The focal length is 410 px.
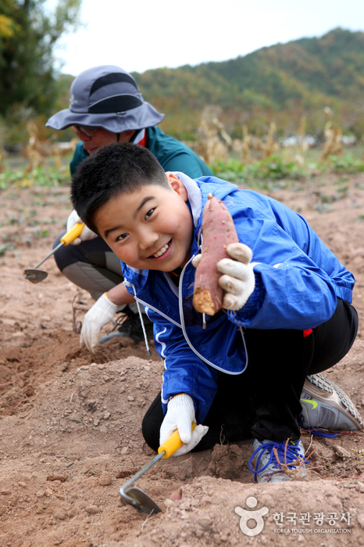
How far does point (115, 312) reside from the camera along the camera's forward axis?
6.91 feet

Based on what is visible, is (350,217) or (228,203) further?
(350,217)

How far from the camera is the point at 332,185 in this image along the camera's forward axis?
5895 mm

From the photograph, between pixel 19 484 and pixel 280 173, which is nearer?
pixel 19 484

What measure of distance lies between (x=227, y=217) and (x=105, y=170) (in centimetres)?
43

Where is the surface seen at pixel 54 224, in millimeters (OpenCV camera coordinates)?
(-1508, -581, 4898)

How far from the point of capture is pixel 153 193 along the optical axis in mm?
1254

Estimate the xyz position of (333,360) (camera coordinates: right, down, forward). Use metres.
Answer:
(0.55, 0.32, 1.52)

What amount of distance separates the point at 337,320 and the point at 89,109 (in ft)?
5.34

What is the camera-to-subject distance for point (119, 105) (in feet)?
7.17

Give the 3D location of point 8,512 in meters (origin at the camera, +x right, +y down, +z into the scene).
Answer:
(-0.52, 0.72, 1.25)

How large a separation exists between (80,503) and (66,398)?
0.60 metres

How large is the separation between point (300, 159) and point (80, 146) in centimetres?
610

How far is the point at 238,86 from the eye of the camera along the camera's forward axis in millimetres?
33969

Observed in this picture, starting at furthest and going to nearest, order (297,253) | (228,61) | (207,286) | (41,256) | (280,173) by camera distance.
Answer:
(228,61) > (280,173) > (41,256) > (297,253) > (207,286)

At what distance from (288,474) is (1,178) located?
25.8 feet

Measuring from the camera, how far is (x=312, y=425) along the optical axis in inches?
64.6

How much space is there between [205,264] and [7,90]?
61.1 ft

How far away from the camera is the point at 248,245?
1.16 meters

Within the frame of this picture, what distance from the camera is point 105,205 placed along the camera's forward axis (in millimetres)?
1234

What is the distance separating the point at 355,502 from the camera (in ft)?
3.30

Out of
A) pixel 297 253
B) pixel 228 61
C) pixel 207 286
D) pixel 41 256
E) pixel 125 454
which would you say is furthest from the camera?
pixel 228 61

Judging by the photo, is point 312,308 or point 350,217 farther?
point 350,217
